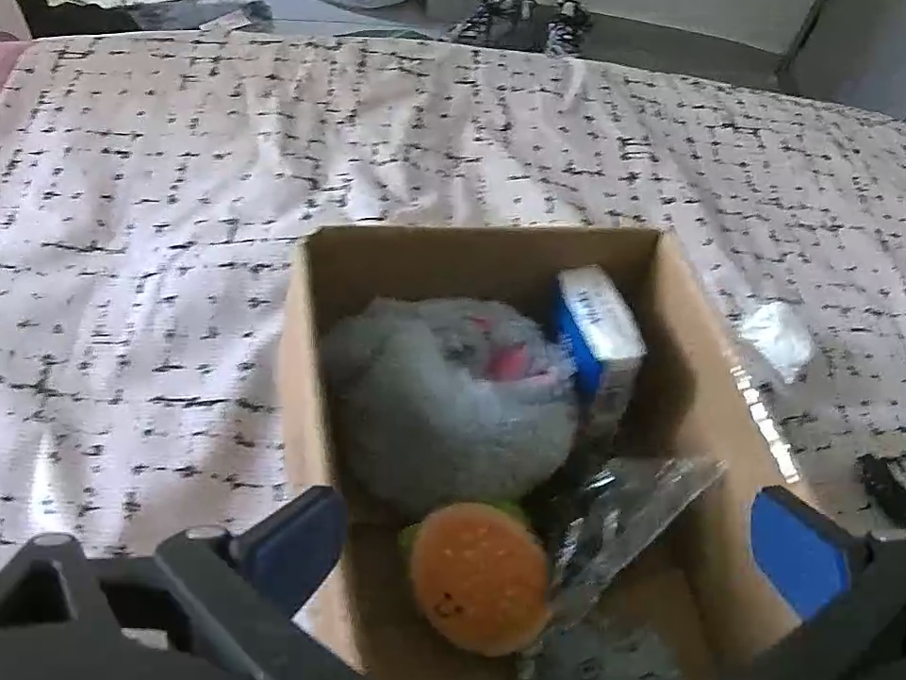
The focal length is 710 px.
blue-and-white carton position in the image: (602, 331)
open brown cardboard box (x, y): (498, 257)
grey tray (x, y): not in the image
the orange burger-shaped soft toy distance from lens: 23.4 cm
